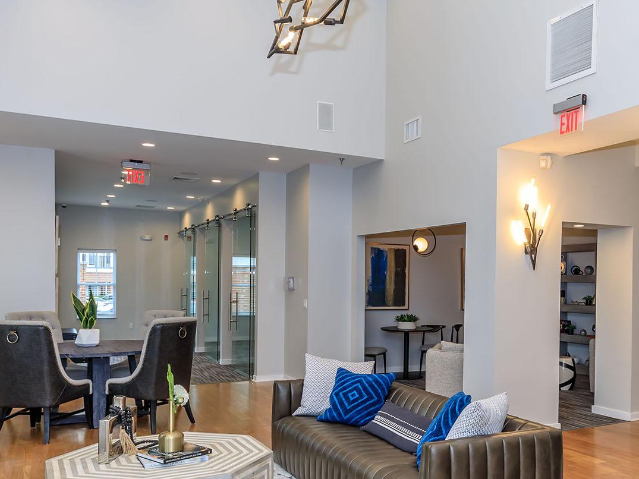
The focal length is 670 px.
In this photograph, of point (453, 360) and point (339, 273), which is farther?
point (339, 273)

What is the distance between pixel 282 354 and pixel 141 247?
22.9ft

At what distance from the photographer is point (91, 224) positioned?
1498cm

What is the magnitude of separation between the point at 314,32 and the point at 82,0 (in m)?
2.22

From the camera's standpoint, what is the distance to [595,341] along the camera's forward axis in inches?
264

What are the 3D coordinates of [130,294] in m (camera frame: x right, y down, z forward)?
(-3.84, 1.21, 15.06)

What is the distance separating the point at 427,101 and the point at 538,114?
1.81 meters

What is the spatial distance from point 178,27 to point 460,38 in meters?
2.78

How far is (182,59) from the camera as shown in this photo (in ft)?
23.4

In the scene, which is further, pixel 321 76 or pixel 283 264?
pixel 283 264

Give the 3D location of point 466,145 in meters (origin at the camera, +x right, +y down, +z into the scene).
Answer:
(1.38, -0.87, 6.15)

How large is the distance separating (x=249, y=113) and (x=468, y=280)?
9.60 ft

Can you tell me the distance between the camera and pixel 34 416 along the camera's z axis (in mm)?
6862

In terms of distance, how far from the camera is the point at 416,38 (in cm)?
713

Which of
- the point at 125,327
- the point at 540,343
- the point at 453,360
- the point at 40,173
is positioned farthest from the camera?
the point at 125,327

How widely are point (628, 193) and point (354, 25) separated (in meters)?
3.54

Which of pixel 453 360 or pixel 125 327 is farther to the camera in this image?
pixel 125 327

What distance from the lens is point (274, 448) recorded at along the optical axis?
502cm

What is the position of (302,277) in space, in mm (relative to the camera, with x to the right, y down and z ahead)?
(-171, 488, 8584)

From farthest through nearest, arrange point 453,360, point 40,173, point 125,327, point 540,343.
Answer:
1. point 125,327
2. point 40,173
3. point 453,360
4. point 540,343

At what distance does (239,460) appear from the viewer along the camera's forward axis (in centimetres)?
341

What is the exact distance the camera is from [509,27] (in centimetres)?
563

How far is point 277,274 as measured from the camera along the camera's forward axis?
929 cm
